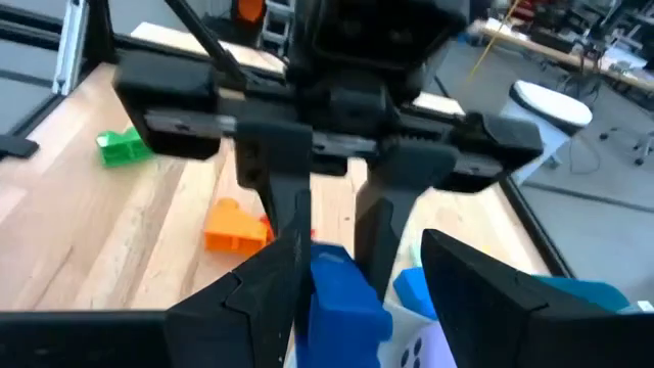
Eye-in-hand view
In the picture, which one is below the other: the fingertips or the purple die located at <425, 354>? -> the purple die located at <425, 354>
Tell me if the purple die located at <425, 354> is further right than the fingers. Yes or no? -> yes
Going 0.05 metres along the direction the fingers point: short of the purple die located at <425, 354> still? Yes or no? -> yes
